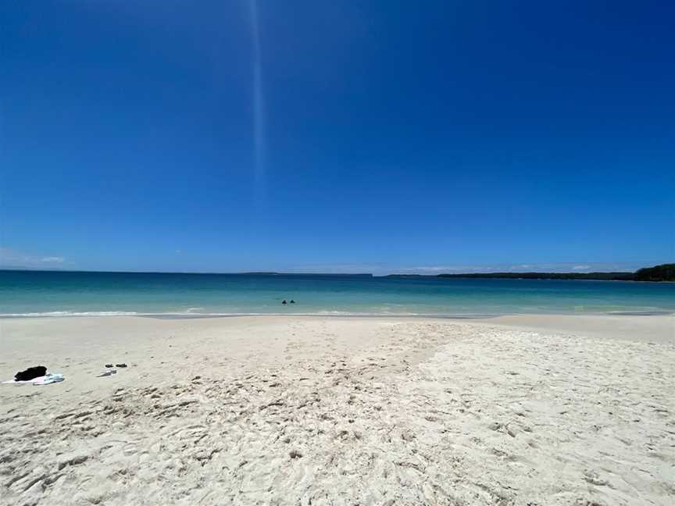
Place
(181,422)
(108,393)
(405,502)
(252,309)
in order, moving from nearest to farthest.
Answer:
1. (405,502)
2. (181,422)
3. (108,393)
4. (252,309)

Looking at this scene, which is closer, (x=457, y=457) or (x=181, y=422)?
(x=457, y=457)

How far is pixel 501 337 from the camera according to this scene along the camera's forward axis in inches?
387

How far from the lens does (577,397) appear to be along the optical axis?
5051 millimetres

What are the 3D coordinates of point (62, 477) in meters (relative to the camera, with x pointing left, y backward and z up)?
(3.07, -3.13, -2.51)

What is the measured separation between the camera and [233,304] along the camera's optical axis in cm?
2358

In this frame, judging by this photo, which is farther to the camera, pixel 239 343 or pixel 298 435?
pixel 239 343

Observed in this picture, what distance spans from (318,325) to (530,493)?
10.0 m

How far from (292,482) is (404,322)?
1148 cm

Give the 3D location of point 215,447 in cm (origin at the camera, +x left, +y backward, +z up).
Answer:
(158, -363, -251)

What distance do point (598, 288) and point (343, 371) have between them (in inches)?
2843

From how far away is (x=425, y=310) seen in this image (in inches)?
828

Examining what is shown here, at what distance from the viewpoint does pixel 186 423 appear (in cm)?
415

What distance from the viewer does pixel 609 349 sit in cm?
831

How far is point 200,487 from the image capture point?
3008 millimetres

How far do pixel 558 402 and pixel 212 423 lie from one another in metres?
5.71

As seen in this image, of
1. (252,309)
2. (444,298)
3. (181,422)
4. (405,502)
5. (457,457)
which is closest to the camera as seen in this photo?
(405,502)

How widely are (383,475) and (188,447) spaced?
2489 mm

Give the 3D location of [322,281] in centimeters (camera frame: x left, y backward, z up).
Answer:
(433, -7975, -810)

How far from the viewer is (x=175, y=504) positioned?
110 inches

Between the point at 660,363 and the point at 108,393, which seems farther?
the point at 660,363

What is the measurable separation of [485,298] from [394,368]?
94.0ft

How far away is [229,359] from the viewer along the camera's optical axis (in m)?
7.24
